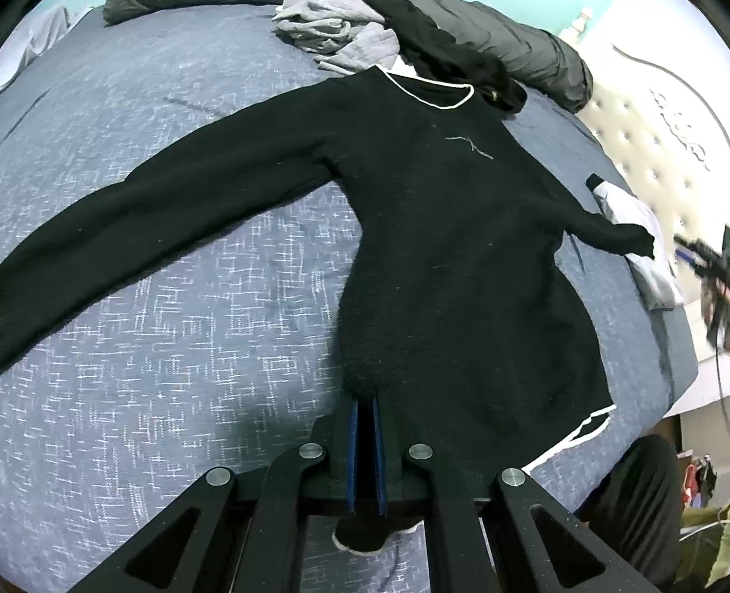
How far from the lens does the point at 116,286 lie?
6.44 inches

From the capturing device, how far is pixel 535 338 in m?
0.270

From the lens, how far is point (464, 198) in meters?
0.318

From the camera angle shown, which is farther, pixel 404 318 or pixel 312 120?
pixel 312 120

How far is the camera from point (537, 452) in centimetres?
20.1

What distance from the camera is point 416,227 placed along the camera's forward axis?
0.879ft

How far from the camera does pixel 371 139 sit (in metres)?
0.304

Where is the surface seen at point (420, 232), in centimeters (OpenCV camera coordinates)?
(5.0, -5.9, 26.6)

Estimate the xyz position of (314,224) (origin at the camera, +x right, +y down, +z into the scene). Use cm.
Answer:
(-4.3, -6.2, 25.2)

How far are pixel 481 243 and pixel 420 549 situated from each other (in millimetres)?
285

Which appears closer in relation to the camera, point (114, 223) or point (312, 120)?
point (114, 223)

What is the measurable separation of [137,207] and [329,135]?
0.196 m

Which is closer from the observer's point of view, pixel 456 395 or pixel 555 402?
pixel 456 395

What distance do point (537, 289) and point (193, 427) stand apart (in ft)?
1.153

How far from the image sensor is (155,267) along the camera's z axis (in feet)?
0.602

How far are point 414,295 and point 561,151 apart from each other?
759mm

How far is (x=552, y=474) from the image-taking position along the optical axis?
0.708ft
